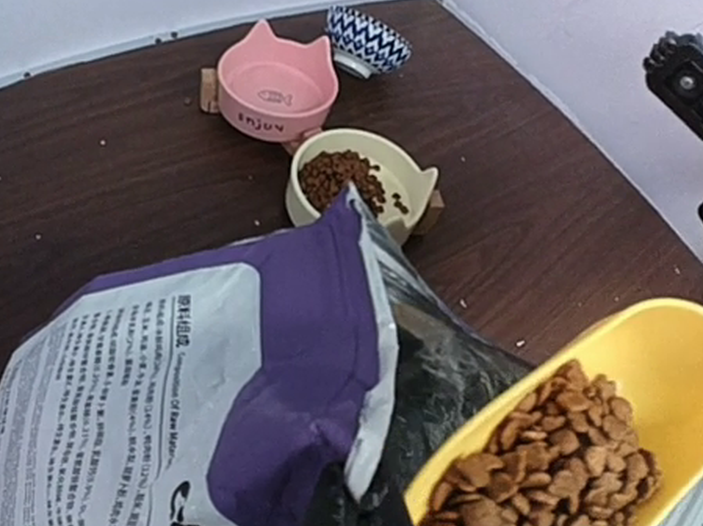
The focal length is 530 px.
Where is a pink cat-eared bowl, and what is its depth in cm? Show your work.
Location: (277, 82)
Edges: (218, 68), (333, 99)
Span in the image = sqrt((333 - 218)^2 + (99 - 68)^2) = 119 px
Real span: about 12.5 cm
Distance from the camera = focal length * real span / span in the image = 530 * 12.5 / 119 = 55.7 cm
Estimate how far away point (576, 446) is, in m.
0.12
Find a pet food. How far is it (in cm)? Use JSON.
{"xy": [555, 487], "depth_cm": 11.0}
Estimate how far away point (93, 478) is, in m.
0.14
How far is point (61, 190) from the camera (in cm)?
43.6
